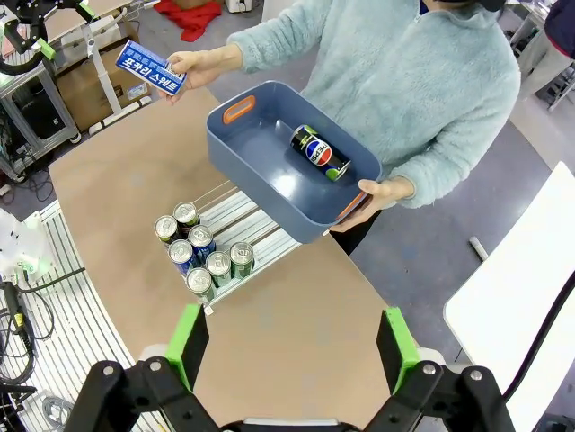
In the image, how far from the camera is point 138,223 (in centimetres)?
80.4

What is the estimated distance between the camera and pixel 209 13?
243.2 centimetres

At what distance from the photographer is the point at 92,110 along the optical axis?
1.759 meters

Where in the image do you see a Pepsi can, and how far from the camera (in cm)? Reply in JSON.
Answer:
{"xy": [319, 153], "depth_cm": 58.7}

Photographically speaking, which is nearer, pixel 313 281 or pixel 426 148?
pixel 426 148

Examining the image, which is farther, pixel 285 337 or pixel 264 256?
pixel 264 256

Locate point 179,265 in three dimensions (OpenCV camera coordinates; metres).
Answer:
(-0.227, 0.090, 0.656)

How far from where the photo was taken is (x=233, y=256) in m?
0.660

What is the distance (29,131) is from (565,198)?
2863mm

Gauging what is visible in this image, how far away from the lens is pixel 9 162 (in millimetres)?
1528

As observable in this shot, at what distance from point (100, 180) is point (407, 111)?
831mm

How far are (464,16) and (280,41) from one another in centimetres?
39.7

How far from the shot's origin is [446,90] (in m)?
0.518

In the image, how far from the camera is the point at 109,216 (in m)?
0.799

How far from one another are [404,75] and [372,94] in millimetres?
88

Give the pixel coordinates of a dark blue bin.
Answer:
(261, 172)

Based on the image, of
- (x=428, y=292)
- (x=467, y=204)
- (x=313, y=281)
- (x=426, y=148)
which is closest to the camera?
(x=426, y=148)

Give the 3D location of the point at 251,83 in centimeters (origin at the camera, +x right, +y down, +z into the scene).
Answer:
(-25.7, -101.0, 219.8)

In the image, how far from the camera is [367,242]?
1.857m
